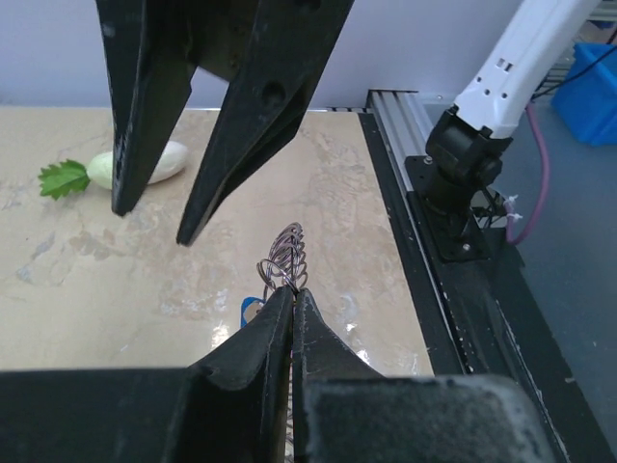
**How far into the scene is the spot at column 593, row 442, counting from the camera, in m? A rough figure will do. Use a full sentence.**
The spot at column 593, row 442 appears at a camera distance of 0.36 m.

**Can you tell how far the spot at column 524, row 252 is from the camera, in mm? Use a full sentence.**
In this image, the depth of the spot at column 524, row 252 is roughly 506 mm.

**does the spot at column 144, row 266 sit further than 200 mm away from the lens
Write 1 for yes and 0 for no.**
1

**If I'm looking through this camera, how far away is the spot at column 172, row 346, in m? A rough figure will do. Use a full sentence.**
The distance from the camera to the spot at column 172, row 346 is 0.39 m.

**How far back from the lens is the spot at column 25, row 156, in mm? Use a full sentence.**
The depth of the spot at column 25, row 156 is 542 mm.

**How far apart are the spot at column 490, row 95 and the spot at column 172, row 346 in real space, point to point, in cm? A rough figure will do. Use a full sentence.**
Between the spot at column 490, row 95 and the spot at column 172, row 346, the distance is 43 cm.

